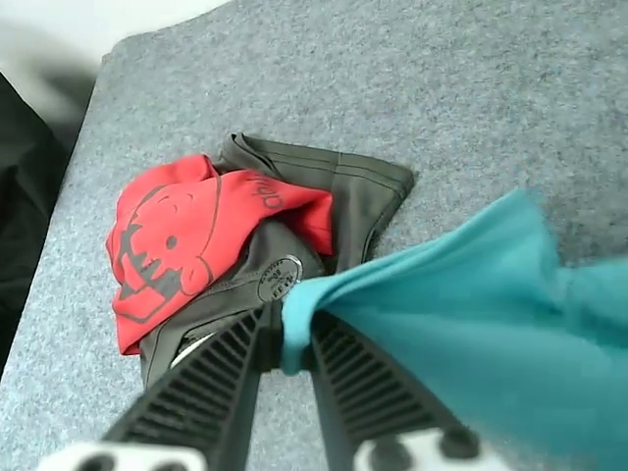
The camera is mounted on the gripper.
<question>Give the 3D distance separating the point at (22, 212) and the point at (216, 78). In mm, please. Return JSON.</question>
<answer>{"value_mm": 272}</answer>
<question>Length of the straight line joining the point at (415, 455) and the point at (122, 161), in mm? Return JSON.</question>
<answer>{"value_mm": 464}</answer>
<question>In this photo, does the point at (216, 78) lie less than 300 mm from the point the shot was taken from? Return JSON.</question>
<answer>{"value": false}</answer>
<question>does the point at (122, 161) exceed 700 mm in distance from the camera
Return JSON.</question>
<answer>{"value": false}</answer>
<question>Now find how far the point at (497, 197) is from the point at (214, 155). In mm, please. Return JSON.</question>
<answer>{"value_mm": 247}</answer>
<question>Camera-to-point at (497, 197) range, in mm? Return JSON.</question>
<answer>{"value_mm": 268}</answer>
